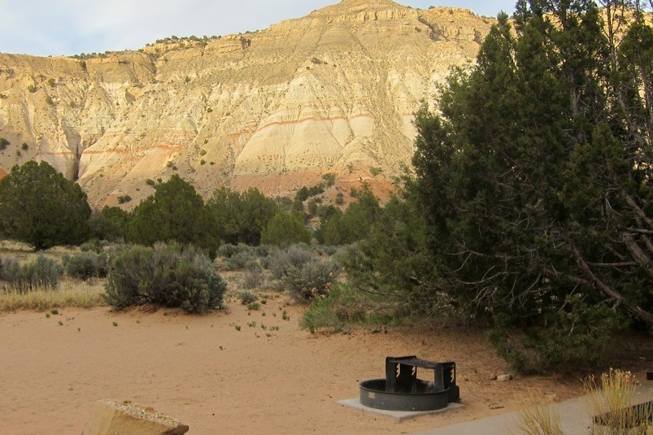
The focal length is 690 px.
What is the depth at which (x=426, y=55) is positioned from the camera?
7399cm

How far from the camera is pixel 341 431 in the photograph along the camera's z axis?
706cm

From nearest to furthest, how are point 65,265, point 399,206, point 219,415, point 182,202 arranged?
point 219,415, point 399,206, point 65,265, point 182,202

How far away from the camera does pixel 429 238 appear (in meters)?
10.0

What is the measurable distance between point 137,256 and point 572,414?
12.0 metres

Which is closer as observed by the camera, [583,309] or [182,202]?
[583,309]

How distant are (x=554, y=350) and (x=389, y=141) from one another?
57.4m

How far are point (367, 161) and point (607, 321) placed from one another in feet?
180

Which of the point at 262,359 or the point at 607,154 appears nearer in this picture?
the point at 607,154

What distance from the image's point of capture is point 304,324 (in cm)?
1382

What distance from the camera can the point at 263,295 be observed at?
20.3 metres

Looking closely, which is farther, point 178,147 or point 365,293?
point 178,147

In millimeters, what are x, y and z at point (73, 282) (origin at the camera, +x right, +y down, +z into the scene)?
(-7637, 1963, 20731)

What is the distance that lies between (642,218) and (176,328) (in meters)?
9.74

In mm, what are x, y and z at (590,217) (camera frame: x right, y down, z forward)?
(3380, -1, 8933)

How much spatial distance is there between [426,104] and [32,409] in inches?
281

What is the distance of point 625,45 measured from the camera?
851 cm

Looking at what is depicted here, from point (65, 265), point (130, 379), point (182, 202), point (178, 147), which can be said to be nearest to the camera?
point (130, 379)

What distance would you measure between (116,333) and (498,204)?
856 cm

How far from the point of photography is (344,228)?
1610 inches

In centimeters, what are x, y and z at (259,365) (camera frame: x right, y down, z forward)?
(-108, 235, 1100)

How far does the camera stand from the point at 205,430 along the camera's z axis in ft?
23.2

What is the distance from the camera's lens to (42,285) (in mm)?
18556
